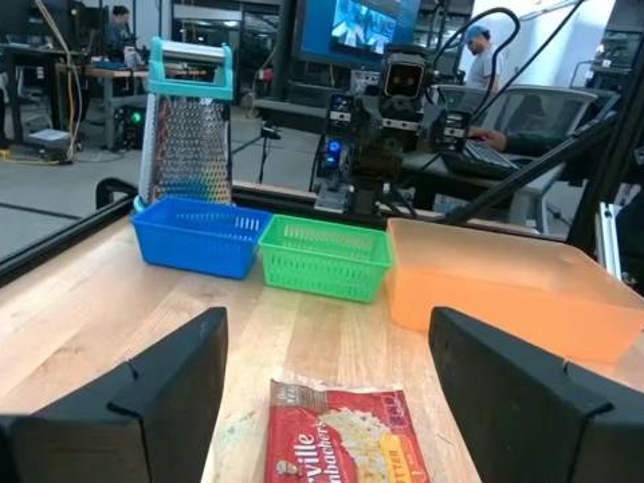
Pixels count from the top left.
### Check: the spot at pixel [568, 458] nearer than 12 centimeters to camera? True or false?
True.

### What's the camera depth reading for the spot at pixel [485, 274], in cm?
Roughly 59.8 centimeters.

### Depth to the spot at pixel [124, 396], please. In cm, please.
Roughly 6.1 centimeters.

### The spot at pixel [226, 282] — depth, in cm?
Roughly 50.1 centimeters.

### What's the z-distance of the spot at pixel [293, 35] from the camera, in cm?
Roughly 112.5 centimeters.

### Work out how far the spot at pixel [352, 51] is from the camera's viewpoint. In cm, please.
Roughly 127.4 centimeters.

